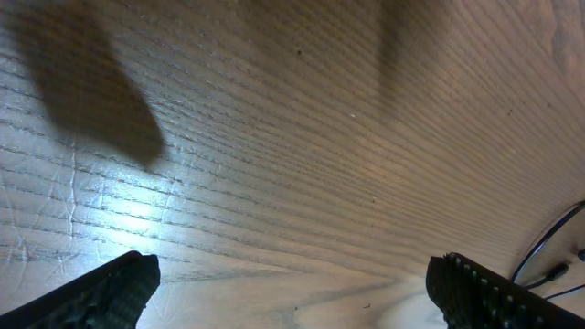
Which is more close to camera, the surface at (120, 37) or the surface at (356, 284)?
the surface at (120, 37)
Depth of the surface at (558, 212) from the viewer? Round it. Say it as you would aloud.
twelve inches
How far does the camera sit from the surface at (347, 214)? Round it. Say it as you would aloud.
seven inches
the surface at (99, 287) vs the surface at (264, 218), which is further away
the surface at (264, 218)
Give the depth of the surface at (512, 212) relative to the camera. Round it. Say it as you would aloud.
ten inches
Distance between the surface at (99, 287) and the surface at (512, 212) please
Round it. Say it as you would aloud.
twelve inches
